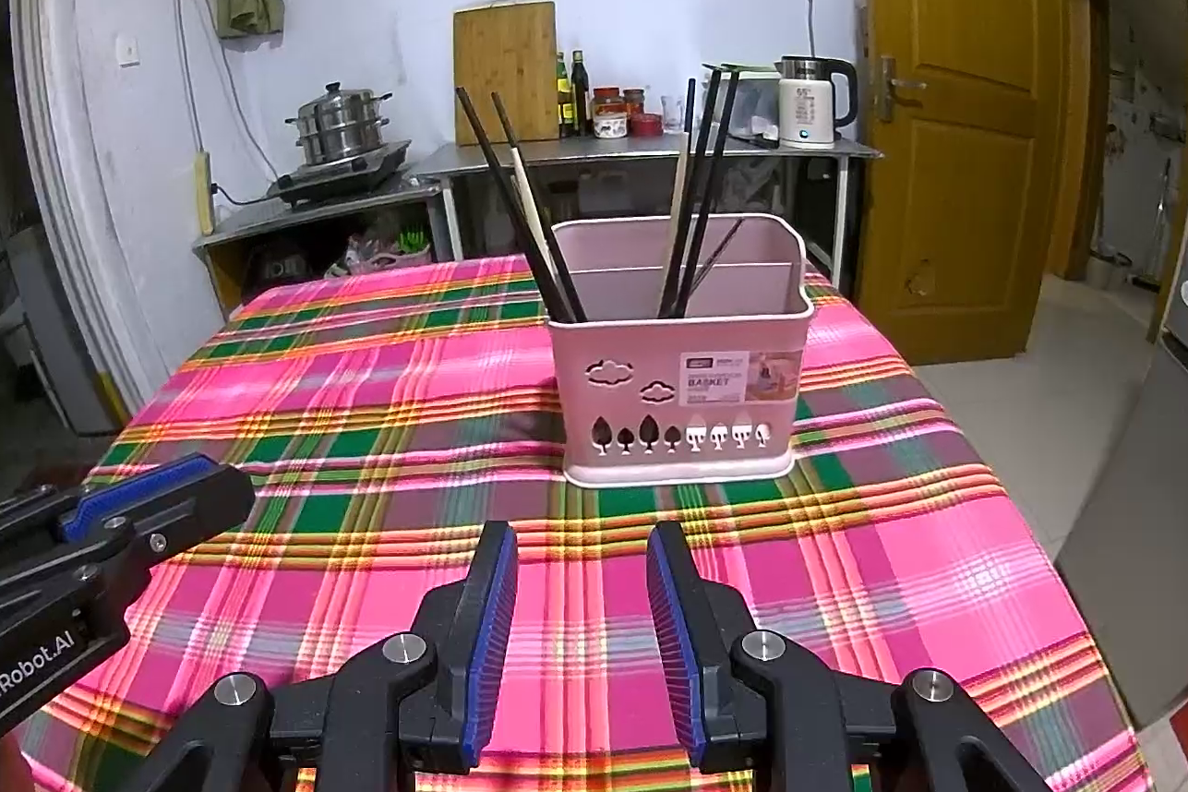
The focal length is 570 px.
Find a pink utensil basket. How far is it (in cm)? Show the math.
Pixel: (696, 397)
Edge pixels: (554, 355), (805, 343)
Size in pixels = √((805 − 554)² + (355 − 343)²) = 251 px
True size ≈ 13.9 cm
Distance from the camera = focal length × true size ÷ size in pixels = 570 × 13.9 ÷ 251 = 31.6 cm
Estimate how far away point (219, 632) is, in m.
0.267
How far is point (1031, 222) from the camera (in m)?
1.397
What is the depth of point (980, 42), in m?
1.088
